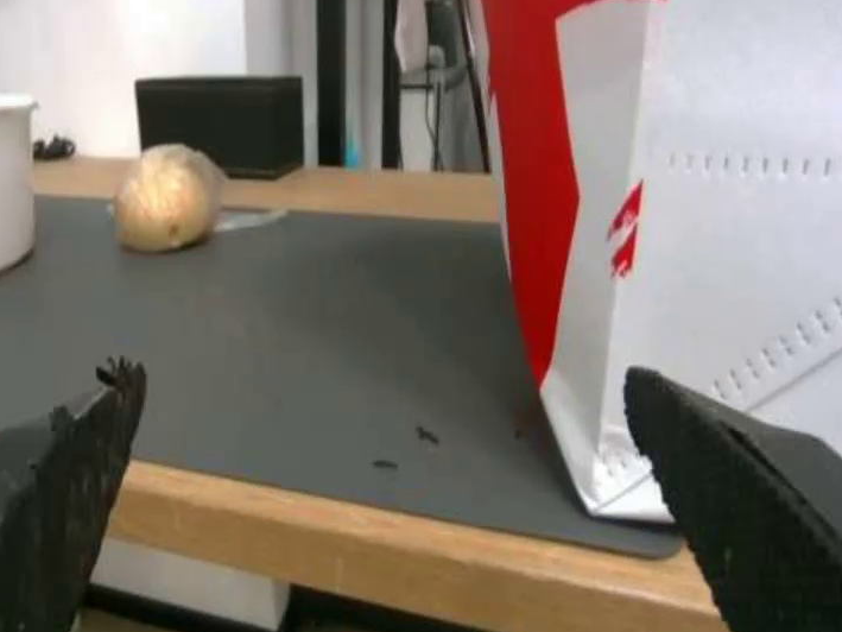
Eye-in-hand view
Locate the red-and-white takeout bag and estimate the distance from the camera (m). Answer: [717, 220], 0.192 meters
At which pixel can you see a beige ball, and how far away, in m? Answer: [165, 195], 0.483 meters
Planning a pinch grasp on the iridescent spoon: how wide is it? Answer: I can't see the iridescent spoon here.
